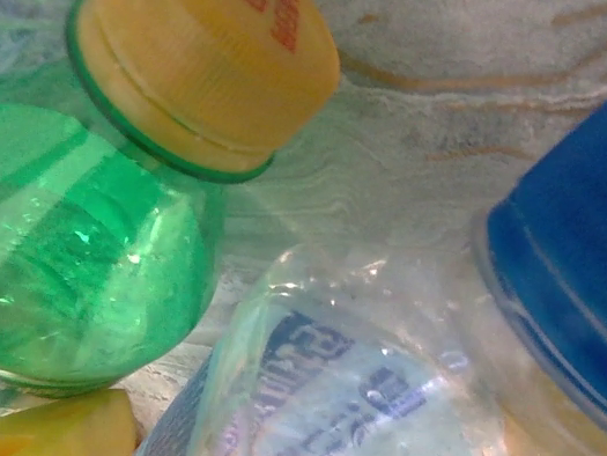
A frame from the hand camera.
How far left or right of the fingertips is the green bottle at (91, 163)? left by 3.3 centimeters
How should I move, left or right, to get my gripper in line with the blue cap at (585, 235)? right
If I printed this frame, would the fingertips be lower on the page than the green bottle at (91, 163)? yes
